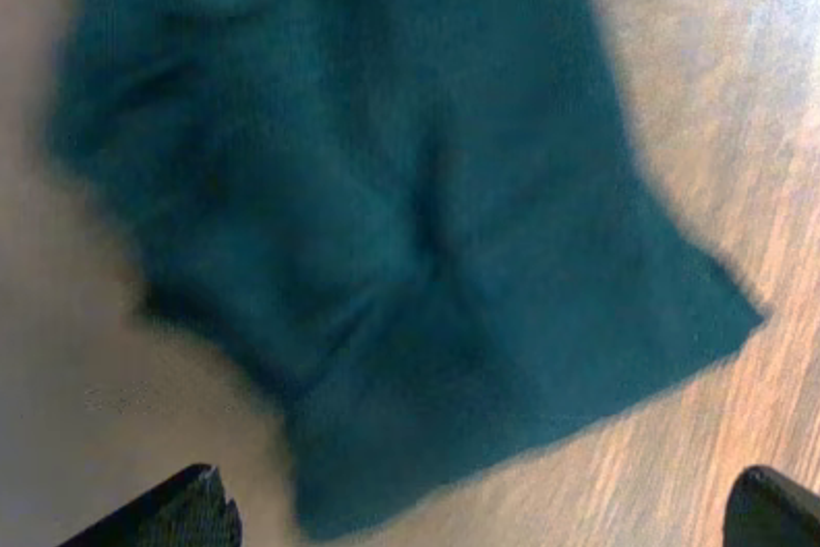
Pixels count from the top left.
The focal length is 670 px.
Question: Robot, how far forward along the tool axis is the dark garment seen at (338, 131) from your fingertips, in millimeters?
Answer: Around 124 millimeters forward.

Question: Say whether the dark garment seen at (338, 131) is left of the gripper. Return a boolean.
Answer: true

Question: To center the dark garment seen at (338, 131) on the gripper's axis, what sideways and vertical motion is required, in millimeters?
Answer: The gripper should go 41 millimeters left and 22 millimeters up.

